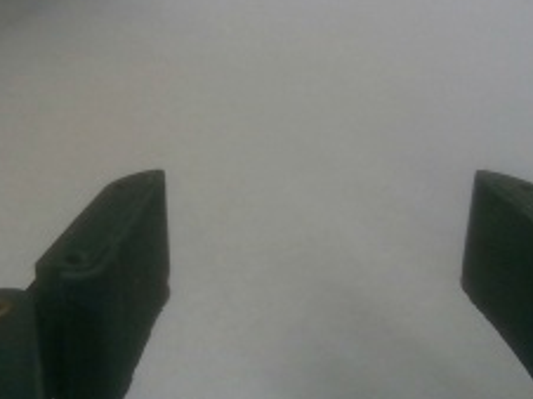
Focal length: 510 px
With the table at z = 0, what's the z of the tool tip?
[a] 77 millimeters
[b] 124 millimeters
a
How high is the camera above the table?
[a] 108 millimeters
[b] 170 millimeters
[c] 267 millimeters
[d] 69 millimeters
b
